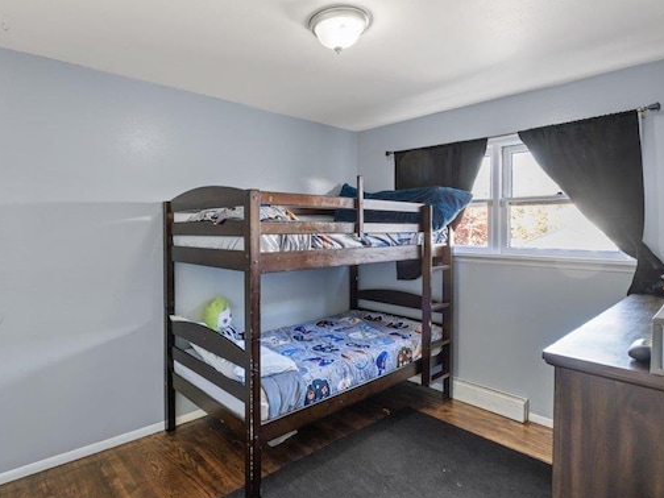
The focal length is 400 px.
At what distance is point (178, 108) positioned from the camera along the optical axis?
272 centimetres

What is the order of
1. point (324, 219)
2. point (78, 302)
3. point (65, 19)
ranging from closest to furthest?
1. point (65, 19)
2. point (78, 302)
3. point (324, 219)

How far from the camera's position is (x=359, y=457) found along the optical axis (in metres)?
2.37

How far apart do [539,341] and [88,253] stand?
10.1ft

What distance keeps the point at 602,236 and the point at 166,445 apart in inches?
124

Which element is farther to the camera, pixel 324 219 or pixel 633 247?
pixel 324 219

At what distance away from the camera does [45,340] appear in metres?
2.18

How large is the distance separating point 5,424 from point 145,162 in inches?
67.0

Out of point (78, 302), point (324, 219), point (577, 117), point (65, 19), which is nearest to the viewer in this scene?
point (65, 19)

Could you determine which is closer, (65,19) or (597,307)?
(65,19)

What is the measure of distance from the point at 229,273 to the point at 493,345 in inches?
82.7

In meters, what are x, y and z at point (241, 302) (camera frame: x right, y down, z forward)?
(-0.72, 0.42, 3.08)

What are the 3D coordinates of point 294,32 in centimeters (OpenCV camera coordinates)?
(-19, -107, 197)

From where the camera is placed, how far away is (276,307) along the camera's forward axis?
333cm

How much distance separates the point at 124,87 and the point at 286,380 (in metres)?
2.07

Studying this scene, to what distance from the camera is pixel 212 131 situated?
2.91 meters

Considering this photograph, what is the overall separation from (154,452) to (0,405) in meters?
0.88

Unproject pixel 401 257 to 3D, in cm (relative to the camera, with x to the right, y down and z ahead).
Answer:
(47, 6, 278)

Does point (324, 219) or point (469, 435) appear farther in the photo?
point (324, 219)

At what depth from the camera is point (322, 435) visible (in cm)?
264

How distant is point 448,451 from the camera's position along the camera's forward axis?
246 centimetres

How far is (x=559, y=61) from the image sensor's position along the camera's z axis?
95.0 inches

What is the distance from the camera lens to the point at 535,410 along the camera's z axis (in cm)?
289
